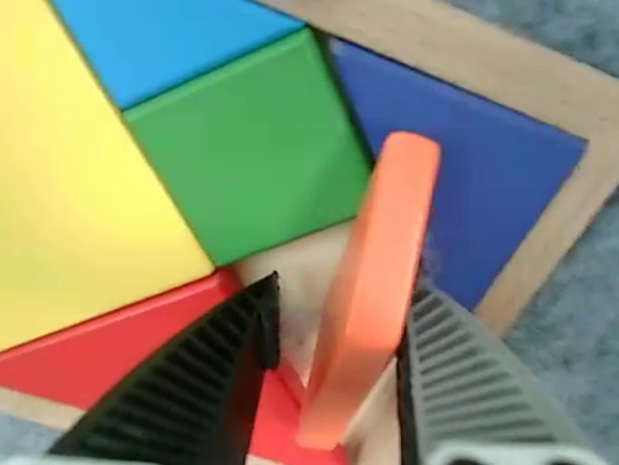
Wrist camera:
Scanning the picture left to right like English text, which would you reach first, the green square or the yellow triangle? The yellow triangle
If the yellow triangle gets towed away from the middle of the image, which side goes first, right or left? Left
